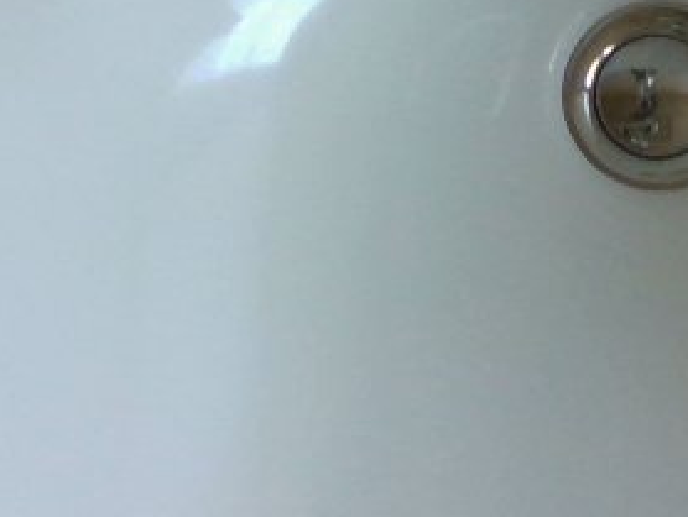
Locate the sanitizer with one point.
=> Not in view
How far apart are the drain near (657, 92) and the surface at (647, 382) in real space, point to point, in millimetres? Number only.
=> 84
